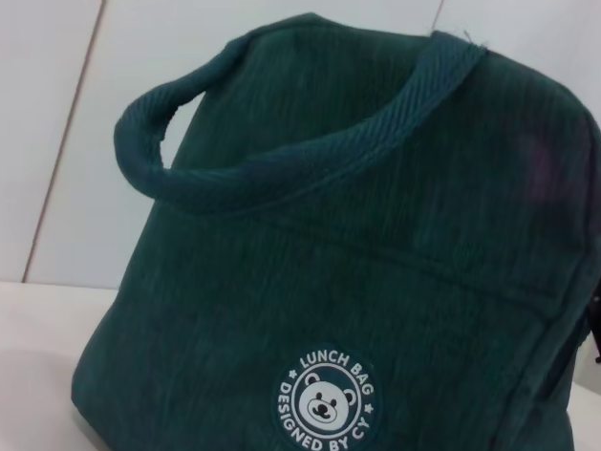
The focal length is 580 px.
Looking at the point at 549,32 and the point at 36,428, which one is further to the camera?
the point at 549,32

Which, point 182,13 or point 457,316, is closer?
point 457,316

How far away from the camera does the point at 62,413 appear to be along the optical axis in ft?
0.919

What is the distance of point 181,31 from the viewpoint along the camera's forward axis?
1.538 ft

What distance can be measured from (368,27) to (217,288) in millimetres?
461

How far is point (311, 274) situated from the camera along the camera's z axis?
0.215 meters

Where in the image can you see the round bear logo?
(323, 400)

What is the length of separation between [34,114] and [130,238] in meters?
0.130

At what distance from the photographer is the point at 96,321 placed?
41.3 cm

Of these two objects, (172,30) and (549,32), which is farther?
(549,32)

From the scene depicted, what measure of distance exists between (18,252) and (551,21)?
0.782m

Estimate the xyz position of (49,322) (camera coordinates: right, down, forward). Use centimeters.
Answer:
(-16.4, 6.4, 38.1)

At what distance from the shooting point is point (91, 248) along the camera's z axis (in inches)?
18.65

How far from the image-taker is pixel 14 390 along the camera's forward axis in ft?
0.936

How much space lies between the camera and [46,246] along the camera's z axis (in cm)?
44.7

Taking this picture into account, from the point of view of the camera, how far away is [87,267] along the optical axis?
47.7 cm

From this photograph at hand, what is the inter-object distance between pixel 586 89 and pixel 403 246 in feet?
3.128

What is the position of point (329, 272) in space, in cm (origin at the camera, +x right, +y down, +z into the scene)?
(1.1, 1.7, 21.3)
